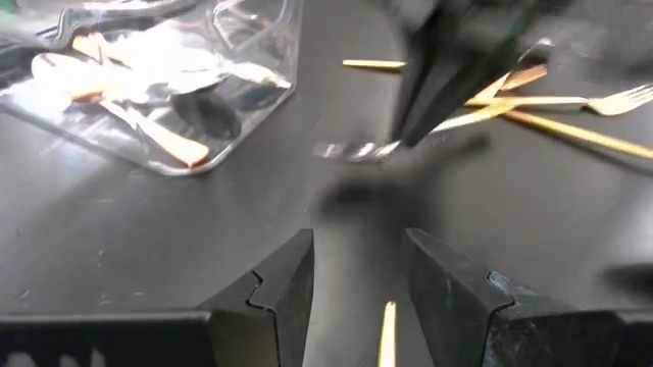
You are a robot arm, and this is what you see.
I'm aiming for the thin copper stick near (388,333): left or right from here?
right
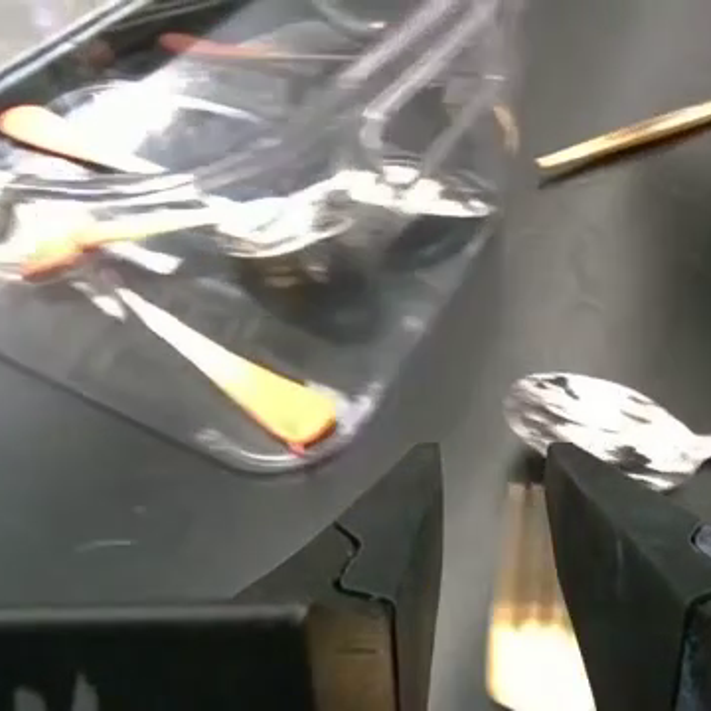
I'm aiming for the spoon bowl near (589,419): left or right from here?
right
